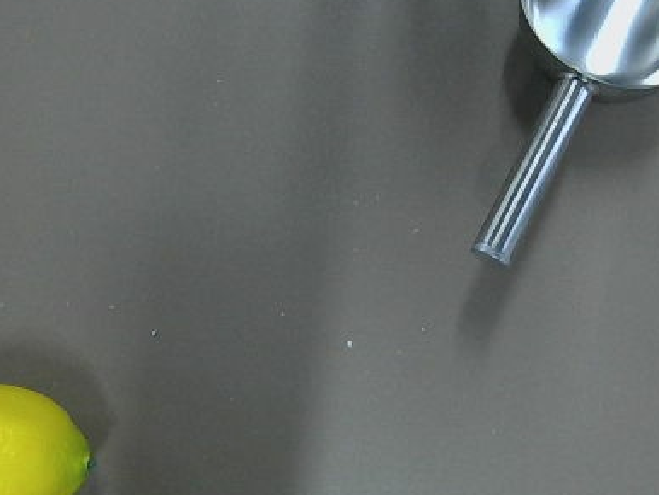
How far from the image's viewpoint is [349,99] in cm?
40.8

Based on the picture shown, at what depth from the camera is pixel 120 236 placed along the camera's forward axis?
41.2 cm

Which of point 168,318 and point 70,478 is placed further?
point 168,318

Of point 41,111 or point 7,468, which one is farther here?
point 41,111

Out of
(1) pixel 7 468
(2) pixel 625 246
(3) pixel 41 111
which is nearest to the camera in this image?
(1) pixel 7 468

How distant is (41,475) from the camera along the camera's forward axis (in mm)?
357

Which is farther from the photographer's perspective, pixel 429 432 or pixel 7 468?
pixel 429 432

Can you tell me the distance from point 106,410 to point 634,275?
27.3 cm

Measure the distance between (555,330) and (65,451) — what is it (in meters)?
0.237

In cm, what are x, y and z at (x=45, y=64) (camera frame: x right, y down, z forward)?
(-14.6, -9.5, 42.2)

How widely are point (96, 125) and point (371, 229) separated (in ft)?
0.494

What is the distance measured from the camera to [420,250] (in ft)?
1.310

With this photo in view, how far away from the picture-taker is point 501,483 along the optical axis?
388 millimetres

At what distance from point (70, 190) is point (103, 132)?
0.034m

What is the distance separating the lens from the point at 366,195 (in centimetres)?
40.4

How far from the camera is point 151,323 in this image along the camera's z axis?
40.8cm

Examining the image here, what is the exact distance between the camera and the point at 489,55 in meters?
0.404

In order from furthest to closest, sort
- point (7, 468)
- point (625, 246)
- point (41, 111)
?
point (41, 111), point (625, 246), point (7, 468)

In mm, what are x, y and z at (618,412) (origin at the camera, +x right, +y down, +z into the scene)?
(145, 83, 386)

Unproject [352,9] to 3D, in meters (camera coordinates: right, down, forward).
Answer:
(0.012, -0.125, 0.412)

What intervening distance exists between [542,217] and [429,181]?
0.061 meters

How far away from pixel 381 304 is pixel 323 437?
0.236 ft

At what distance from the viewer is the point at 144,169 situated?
1.358ft
